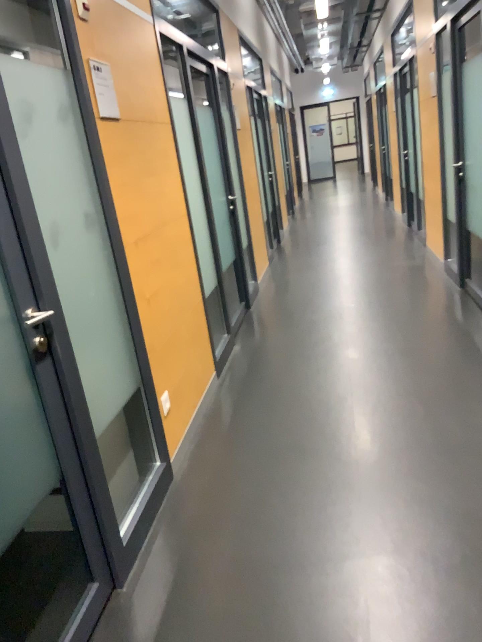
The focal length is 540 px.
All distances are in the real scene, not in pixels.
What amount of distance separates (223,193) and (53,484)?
304 cm

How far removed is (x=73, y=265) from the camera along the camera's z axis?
1776mm

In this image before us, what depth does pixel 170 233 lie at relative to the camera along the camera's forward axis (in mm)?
2676

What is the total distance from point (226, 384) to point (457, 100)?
293 centimetres

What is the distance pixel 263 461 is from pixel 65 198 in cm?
146

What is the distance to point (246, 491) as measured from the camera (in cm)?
230

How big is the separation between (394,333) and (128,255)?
224cm

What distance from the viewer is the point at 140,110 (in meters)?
2.44

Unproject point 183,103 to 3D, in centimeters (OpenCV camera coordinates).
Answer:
(-34, -128, 327)

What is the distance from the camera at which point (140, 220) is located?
2.33m

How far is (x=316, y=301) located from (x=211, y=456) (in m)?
2.47

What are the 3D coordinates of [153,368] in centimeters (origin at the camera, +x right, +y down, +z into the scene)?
(-37, 23, 231)

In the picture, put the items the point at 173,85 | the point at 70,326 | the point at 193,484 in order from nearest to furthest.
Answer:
the point at 70,326 < the point at 193,484 < the point at 173,85

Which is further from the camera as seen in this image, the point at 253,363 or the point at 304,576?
the point at 253,363

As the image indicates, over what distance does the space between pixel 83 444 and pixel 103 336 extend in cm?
44

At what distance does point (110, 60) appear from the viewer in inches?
89.9

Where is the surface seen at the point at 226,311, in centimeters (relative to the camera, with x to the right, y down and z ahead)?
(-10, -2, 389)

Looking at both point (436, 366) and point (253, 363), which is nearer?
point (436, 366)

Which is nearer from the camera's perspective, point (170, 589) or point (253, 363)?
point (170, 589)

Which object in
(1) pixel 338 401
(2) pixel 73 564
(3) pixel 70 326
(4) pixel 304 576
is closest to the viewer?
(3) pixel 70 326

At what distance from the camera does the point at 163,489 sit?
236 cm

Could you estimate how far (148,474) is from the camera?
2424 millimetres

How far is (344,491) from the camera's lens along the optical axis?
219 cm
